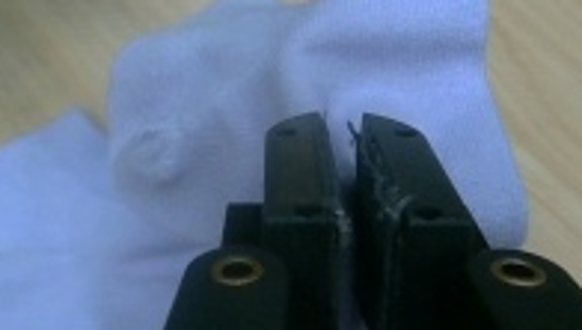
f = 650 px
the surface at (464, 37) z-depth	4 in
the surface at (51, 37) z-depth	9 in
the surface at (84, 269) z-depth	8 in
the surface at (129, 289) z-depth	8 in
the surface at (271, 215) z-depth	3 in
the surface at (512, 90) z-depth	10 in
